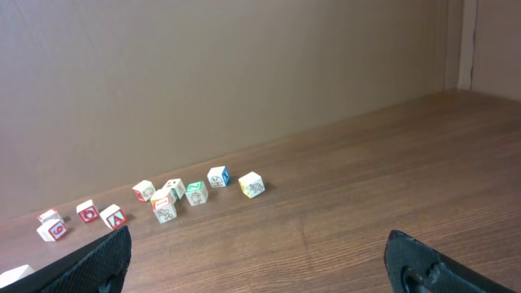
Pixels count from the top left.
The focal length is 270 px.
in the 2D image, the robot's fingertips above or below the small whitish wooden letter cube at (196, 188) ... below
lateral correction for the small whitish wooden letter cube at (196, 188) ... left
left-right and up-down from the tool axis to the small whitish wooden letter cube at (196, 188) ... left: 4.5 in, down: 7.7 in
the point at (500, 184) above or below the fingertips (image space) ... above
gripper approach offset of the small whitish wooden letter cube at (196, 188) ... 13.0 in
